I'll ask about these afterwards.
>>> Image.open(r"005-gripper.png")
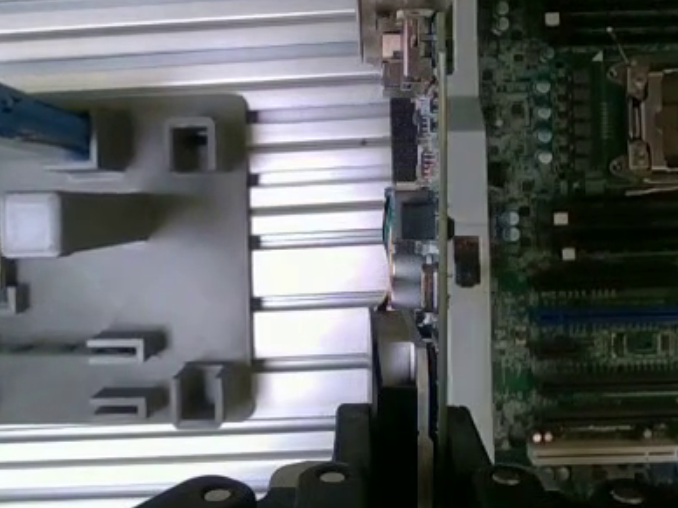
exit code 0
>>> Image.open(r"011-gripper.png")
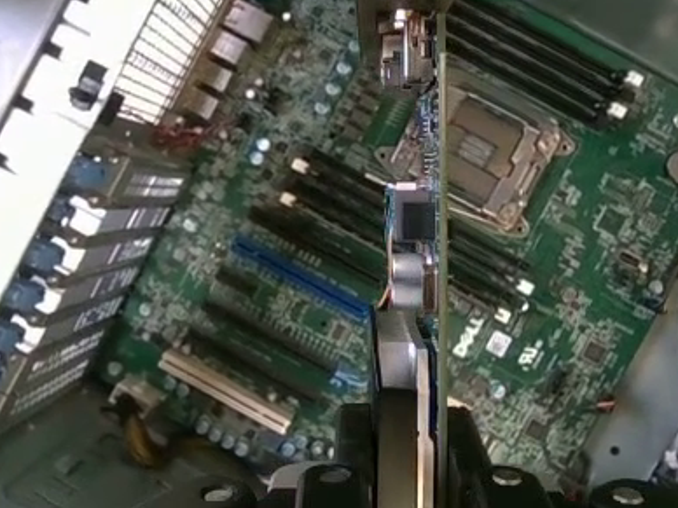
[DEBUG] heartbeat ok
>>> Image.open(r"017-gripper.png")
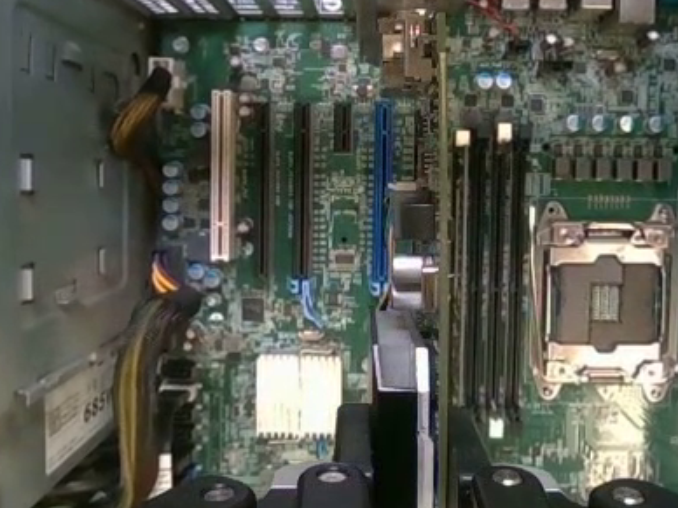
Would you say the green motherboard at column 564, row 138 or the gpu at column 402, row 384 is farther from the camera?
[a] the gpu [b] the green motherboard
b
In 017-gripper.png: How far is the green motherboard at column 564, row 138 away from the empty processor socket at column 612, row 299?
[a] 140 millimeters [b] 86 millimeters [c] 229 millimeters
b
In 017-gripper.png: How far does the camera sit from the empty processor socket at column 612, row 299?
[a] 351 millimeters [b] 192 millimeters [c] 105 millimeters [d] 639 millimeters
a
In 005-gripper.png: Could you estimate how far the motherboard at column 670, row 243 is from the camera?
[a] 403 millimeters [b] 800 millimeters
a
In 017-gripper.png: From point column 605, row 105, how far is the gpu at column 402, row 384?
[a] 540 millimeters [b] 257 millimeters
b
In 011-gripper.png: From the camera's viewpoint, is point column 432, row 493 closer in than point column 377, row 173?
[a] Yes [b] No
a
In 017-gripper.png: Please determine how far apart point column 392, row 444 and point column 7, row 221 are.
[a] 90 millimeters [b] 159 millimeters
b
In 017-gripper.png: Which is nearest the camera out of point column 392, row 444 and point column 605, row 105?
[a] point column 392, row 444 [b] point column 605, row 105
a
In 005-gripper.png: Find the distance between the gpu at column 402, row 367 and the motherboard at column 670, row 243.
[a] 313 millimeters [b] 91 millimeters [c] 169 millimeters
a
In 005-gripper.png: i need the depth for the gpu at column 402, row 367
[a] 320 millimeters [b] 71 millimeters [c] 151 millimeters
c
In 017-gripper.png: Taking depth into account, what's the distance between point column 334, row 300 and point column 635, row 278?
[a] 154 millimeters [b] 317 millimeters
a
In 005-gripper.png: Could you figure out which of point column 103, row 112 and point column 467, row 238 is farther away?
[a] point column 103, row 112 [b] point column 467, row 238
a
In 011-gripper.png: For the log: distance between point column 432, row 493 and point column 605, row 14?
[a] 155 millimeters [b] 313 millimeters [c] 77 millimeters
b
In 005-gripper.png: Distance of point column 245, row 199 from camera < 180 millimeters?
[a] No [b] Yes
a
